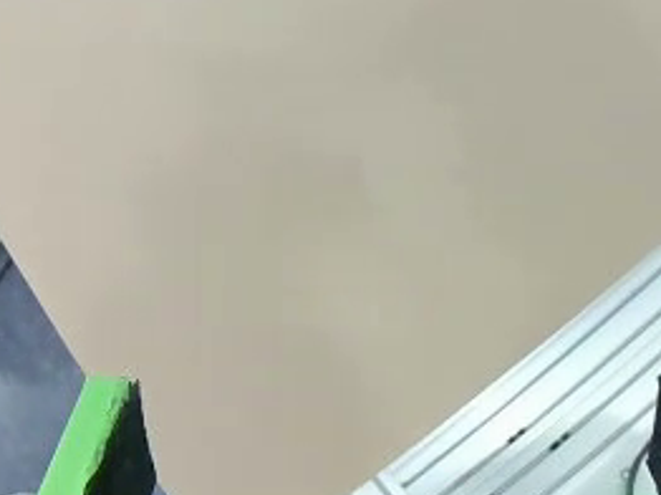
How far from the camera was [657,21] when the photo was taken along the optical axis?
72.2 cm

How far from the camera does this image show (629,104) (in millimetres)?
716

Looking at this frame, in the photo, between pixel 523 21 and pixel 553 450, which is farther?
pixel 553 450

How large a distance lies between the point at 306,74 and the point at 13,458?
124.1cm

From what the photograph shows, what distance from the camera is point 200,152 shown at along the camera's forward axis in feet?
2.517

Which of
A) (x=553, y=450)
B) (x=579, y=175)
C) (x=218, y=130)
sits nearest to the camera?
(x=579, y=175)

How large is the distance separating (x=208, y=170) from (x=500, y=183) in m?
0.243

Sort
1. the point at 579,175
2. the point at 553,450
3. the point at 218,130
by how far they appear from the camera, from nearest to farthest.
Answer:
1. the point at 579,175
2. the point at 218,130
3. the point at 553,450

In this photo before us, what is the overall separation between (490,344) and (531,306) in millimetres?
43

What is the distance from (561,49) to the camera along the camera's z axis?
73.2 centimetres

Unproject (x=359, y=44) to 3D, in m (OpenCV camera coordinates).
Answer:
(0.024, -0.171, 0.760)

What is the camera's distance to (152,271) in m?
0.758

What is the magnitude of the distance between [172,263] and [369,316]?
6.68 inches

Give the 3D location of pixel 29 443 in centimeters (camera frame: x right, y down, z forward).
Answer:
(-58.5, 38.7, 169.5)

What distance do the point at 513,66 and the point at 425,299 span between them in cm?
20.5

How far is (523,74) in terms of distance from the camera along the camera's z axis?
2.408 ft

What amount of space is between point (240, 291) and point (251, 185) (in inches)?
3.47

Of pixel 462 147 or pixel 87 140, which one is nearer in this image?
pixel 462 147

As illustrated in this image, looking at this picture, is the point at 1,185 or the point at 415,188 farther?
the point at 1,185

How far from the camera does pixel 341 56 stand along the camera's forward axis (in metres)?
0.760

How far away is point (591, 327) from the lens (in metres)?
0.831

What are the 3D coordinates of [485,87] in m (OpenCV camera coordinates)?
(0.128, -0.131, 0.738)

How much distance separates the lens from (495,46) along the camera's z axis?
2.431 feet
